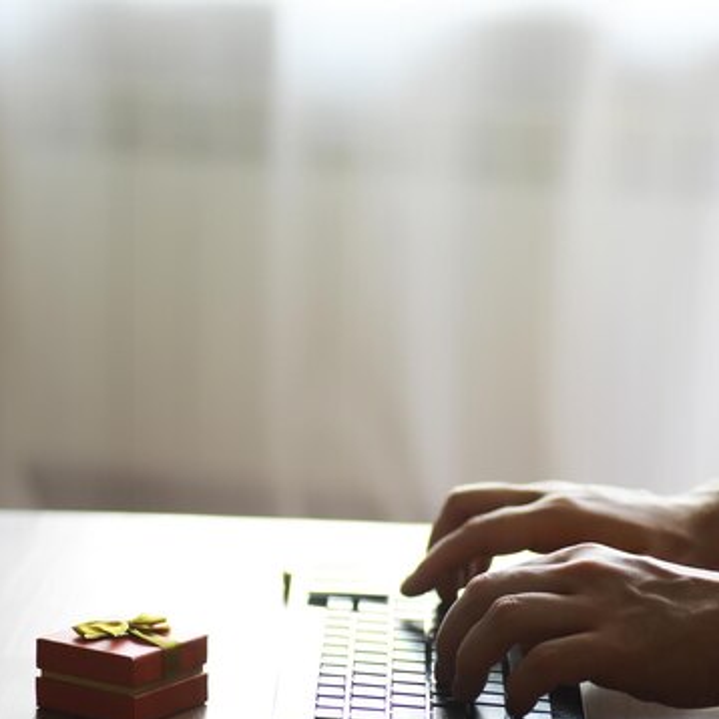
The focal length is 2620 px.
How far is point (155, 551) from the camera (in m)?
1.849
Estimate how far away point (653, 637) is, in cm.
146.1
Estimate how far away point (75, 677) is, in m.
1.470
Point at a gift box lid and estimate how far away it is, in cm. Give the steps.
Pixel: (119, 657)
Opposite edges: (35, 655), (203, 657)
Span in pixels = √((203 − 35)² + (657 − 655)²) = 168 px
True span ≈ 9.4 cm
Distance from the camera = focal length × true span / span in pixels = 2620 × 9.4 / 168 = 146.6 cm
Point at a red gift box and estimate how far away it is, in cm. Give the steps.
Pixel: (121, 677)
Opposite edges: (37, 677), (207, 679)
Span in pixels = √((207 − 37)² + (679 − 677)²) = 170 px
True span ≈ 9.6 cm
Distance from the camera = focal length × true span / span in pixels = 2620 × 9.6 / 170 = 148.0 cm
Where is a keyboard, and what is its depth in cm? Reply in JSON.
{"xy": [400, 699], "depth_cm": 145.2}
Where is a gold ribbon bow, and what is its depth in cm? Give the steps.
Pixel: (129, 629)
Opposite edges: (75, 627), (169, 631)
Span in pixels = √((169 − 75)² + (631 − 627)²) = 94 px
True span ≈ 5.4 cm
Distance from the camera = focal length × true span / span in pixels = 2620 × 5.4 / 94 = 150.5 cm
